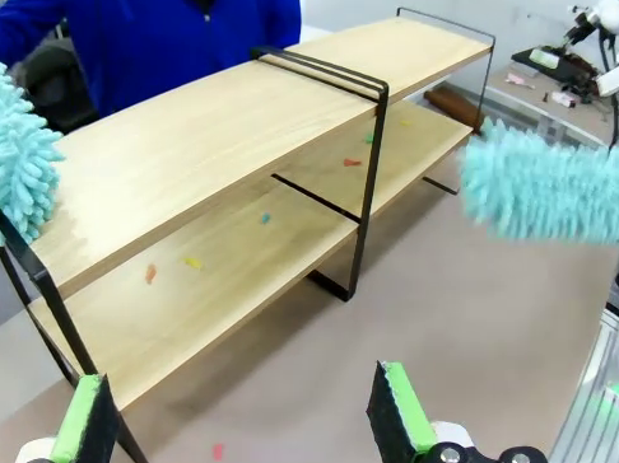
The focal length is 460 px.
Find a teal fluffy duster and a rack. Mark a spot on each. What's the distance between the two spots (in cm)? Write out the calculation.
Teal fluffy duster: at (535, 188), depth ≈ 37.4 cm
Rack: at (175, 182), depth ≈ 38.7 cm
Gap across the image ≈ 33.6 cm
Depth gap = 38.7 - 37.4 = 1.3 cm
Straight-line distance = sqrt(gap across the image^2 + depth gap^2) = sqrt(33.6^2 + 1.3^2) = 33.6 cm
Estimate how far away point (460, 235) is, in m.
0.82
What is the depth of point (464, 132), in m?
0.78
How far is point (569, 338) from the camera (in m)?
0.64
